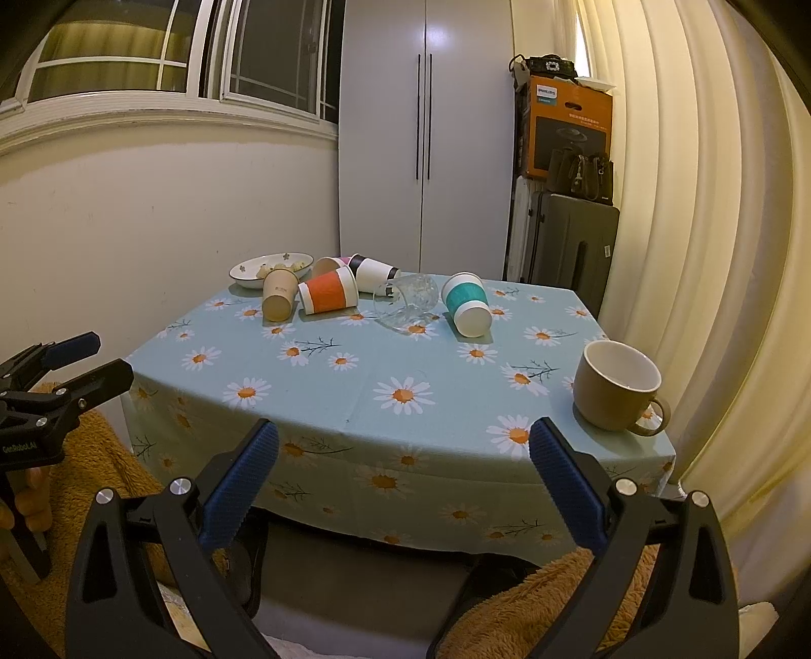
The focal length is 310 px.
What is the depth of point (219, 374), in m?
0.363
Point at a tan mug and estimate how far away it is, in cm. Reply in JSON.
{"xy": [615, 385], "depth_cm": 24.6}
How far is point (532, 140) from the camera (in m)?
1.159
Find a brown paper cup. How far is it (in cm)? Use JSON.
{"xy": [280, 287], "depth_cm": 49.4}
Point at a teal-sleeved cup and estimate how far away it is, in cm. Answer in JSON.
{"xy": [463, 291], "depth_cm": 46.3}
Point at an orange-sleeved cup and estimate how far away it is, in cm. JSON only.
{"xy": [330, 291], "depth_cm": 50.1}
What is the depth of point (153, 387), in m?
0.344
